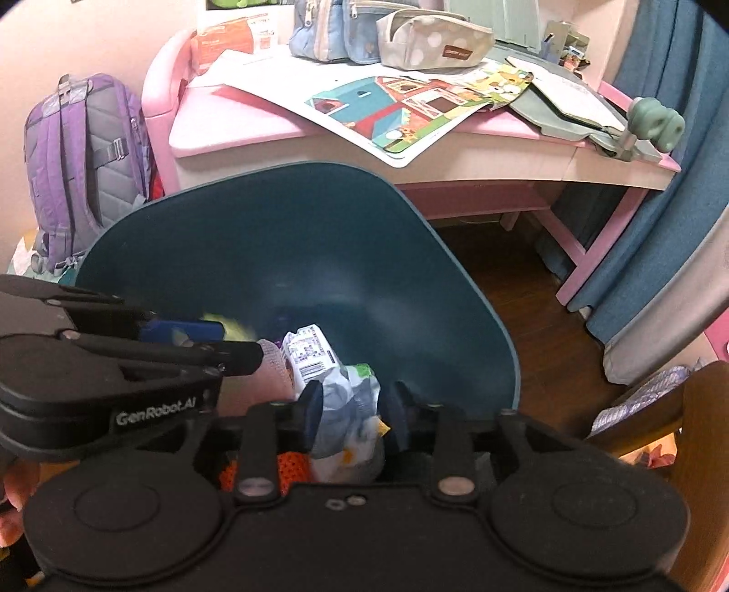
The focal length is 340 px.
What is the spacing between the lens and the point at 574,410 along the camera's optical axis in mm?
903

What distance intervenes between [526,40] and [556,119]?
46.5 cm

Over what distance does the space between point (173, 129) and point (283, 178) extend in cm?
15.7

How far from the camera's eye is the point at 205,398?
0.349 feet

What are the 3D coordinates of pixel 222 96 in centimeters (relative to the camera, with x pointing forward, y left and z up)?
(31.1, 15.7, 24.7)

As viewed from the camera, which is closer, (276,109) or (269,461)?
(269,461)

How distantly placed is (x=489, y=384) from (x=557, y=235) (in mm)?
1190

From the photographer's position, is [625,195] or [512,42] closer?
[512,42]

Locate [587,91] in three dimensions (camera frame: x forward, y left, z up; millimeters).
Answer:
(474, -476, 457)

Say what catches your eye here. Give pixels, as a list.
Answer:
- purple backpack [82,164]
- white wrapper [310,355]
- crumpled pale bag [351,424]

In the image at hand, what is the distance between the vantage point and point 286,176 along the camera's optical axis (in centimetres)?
22.1

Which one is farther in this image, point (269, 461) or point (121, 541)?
point (269, 461)

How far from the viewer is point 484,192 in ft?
3.612

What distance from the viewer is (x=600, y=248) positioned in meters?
0.908

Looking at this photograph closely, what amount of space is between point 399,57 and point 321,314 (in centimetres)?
31.3

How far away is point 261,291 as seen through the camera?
30.7 centimetres

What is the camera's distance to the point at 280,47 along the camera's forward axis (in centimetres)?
37.6

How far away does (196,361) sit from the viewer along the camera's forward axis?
11.8 cm
